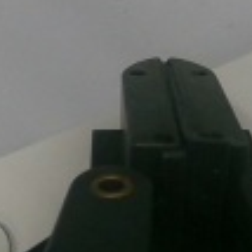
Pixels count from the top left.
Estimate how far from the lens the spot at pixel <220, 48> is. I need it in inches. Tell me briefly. 6.3 inches from the camera.
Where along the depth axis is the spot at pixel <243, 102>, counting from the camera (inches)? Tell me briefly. I'd say 4.8 inches.
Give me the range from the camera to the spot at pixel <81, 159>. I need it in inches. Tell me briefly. Close to 4.4 inches.
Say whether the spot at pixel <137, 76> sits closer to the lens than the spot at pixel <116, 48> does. yes
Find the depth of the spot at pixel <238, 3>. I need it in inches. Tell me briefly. Close to 6.6 inches.
